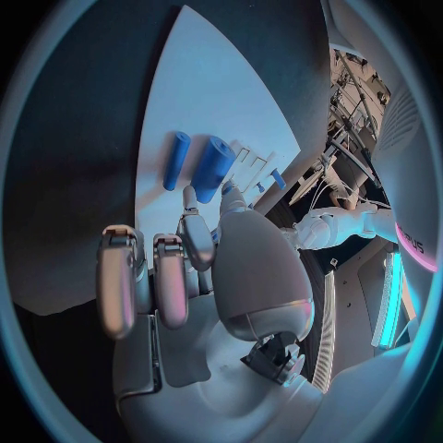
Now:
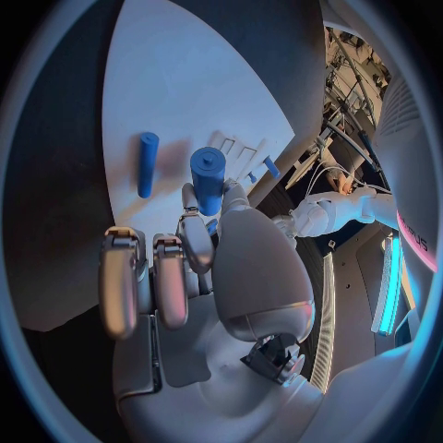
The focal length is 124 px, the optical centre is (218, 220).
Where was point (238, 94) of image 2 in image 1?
[255, 110]
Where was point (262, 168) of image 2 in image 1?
[270, 179]
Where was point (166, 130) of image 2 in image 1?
[195, 133]
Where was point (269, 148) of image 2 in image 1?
[277, 161]
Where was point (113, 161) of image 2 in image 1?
[146, 151]
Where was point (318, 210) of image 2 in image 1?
[321, 224]
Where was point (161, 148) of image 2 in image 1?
[188, 148]
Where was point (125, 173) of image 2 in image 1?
[155, 164]
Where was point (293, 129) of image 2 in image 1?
[299, 145]
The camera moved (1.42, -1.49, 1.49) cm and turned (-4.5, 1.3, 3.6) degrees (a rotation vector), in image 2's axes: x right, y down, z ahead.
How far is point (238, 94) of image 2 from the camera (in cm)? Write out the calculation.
Same point in image 1: (255, 110)
Lens distortion: too large to triangulate
Depth ≈ 10.1 cm
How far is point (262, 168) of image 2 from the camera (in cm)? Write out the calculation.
Same point in image 1: (270, 179)
Lens distortion: too large to triangulate
Depth ≈ 29.7 cm
